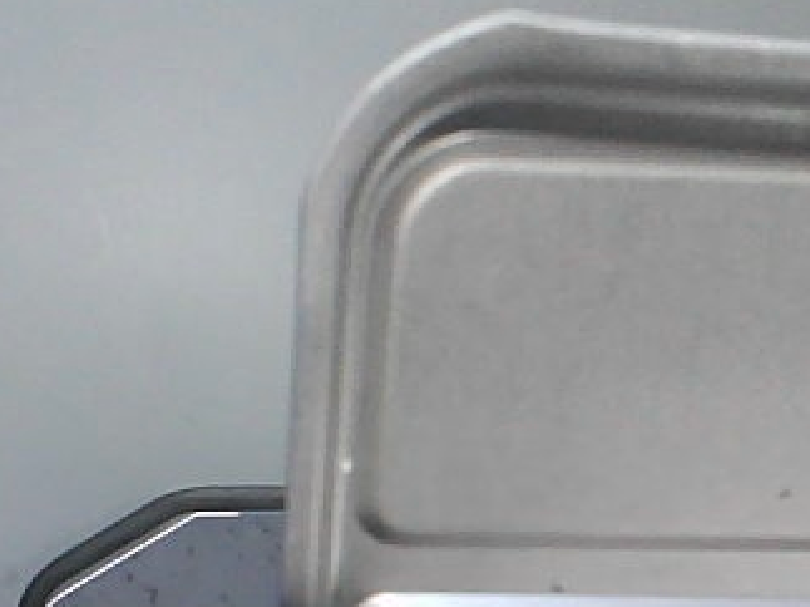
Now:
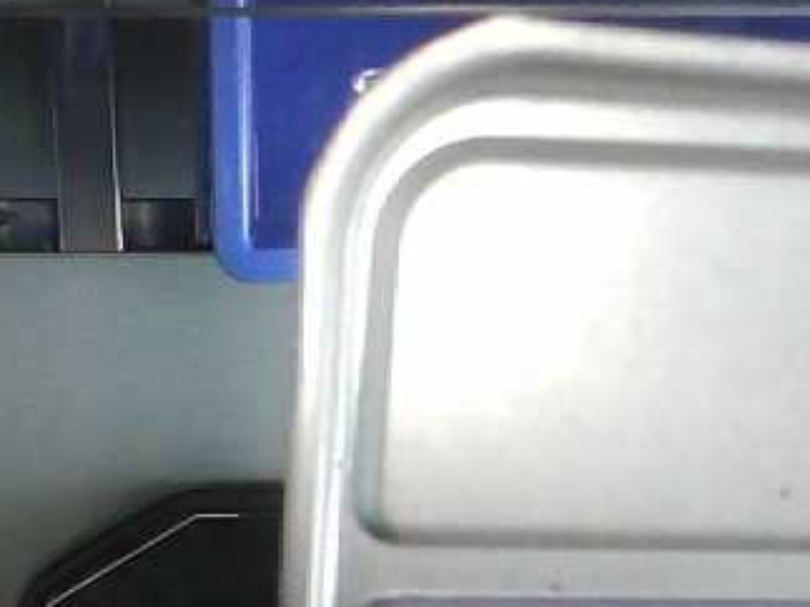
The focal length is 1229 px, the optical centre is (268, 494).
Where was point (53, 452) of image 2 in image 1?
[56, 447]
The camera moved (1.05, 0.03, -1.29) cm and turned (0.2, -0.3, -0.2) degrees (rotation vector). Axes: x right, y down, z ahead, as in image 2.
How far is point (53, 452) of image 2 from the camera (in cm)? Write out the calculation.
Match in image 1: (56, 447)
Lens distortion: small
Corrected for the turn = (56, 447) rotated by (-0.2, 0.3, 0.2) degrees = (63, 451)
Disparity in x = 63 - 53 = 10 px
Pixels from centre = 63 - 268 = -205 px
Depth = (focal length × move right - pixels from centre × move ahead) / disparity = (1229 × 1.05 - (-205) × (-1.29)) / 10 = (1290.45 - 264.45) / 10 = 1026 / 10 = 102.6 cm
